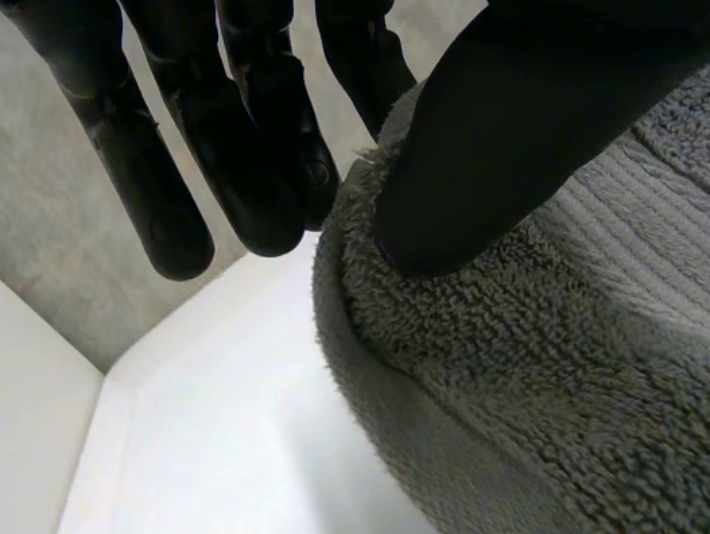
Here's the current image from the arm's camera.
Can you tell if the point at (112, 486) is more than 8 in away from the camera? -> Yes.
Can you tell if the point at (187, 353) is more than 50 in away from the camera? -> No.
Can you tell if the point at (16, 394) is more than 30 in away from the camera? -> No.
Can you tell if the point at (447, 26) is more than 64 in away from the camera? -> No.
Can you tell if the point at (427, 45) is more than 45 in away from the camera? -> No.
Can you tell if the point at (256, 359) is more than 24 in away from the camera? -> No.
